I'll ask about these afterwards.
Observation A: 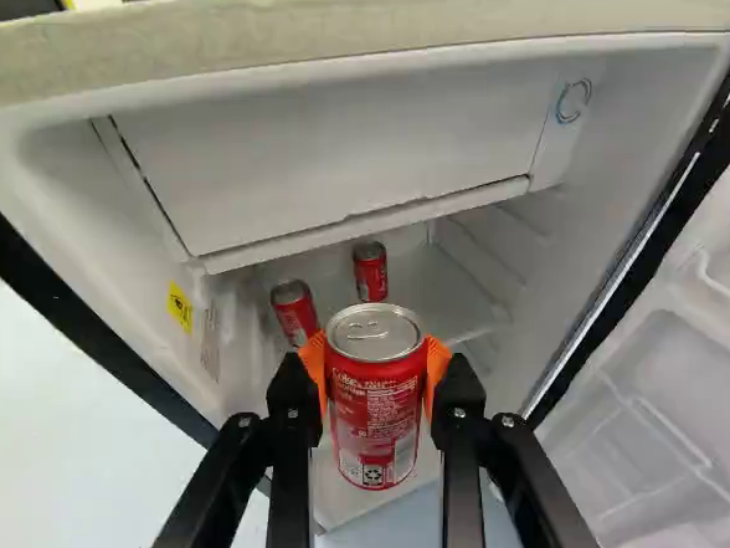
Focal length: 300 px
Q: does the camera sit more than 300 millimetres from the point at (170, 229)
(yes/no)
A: No
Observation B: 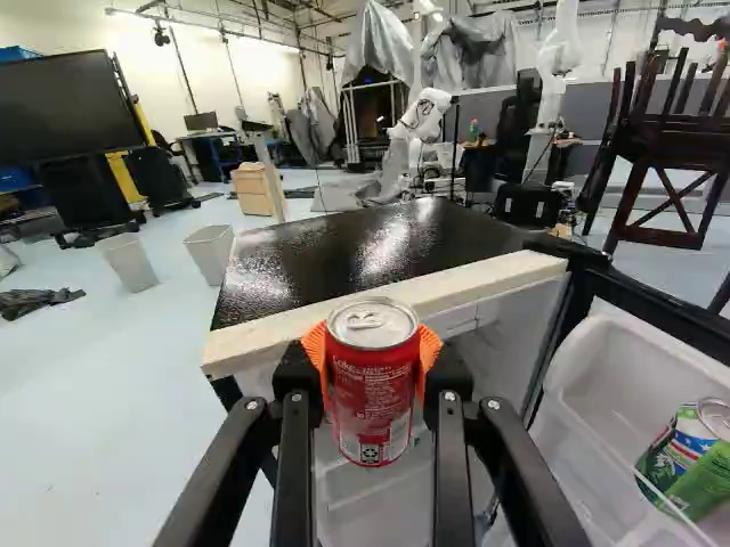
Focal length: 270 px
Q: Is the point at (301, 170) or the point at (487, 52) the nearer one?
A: The point at (487, 52)
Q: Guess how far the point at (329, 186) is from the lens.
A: ~4327 millimetres
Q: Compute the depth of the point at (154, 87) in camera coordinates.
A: ~4991 millimetres
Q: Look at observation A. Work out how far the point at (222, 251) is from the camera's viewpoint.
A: ~254 millimetres
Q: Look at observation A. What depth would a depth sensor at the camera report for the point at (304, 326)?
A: ~445 millimetres
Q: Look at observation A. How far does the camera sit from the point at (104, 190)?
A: ~165 millimetres
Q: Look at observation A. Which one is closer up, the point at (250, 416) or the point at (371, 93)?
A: The point at (250, 416)
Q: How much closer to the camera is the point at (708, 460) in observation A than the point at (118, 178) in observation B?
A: 3634 millimetres
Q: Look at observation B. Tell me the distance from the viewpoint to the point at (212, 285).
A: ~2052 millimetres
